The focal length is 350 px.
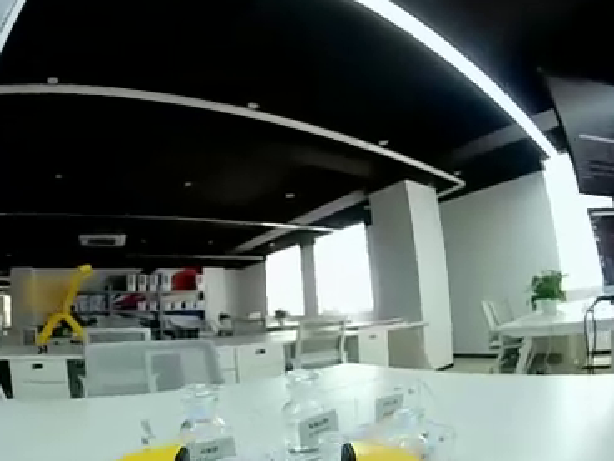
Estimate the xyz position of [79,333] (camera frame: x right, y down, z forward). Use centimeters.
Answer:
(-147.1, 64.0, 186.1)

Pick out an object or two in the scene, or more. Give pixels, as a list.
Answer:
- clear acrylic reagent rack (361, 433)

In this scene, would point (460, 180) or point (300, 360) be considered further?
point (460, 180)

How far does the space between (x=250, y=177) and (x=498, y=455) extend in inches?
166.31

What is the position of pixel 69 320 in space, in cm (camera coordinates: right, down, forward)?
(-157.5, 56.3, 189.5)

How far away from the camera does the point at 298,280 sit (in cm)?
579.2

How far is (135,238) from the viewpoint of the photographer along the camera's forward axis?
5.268m

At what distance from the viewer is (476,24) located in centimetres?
219.4

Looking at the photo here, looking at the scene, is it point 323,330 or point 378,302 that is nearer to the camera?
point 323,330

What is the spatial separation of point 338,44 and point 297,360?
8.177 ft

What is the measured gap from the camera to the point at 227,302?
553.1cm

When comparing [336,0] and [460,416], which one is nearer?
[460,416]

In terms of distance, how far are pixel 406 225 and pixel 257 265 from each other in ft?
8.504

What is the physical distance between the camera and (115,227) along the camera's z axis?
4961 mm

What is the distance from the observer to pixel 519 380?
70.2cm

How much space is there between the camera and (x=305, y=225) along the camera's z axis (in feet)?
18.949

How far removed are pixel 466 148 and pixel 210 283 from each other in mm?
4379

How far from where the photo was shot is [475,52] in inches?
98.36
